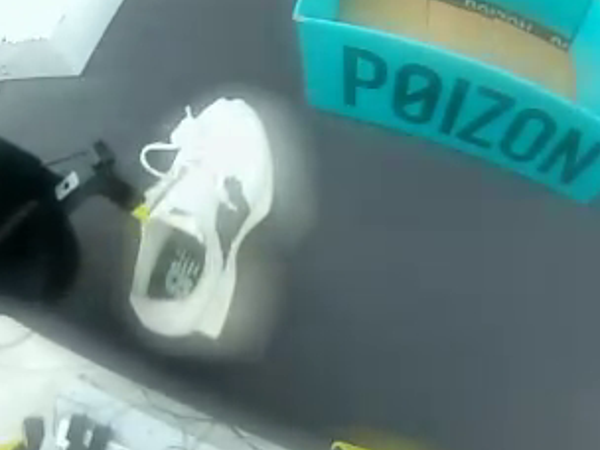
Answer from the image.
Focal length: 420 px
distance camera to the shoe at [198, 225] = 377 mm.
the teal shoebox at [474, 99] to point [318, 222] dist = 228 mm.
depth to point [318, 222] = 478 mm.
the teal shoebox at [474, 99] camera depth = 407 mm.
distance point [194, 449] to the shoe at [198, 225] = 868 mm.
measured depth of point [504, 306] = 434 mm.
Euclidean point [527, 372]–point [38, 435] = 1397 mm.
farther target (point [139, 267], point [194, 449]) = Point [194, 449].
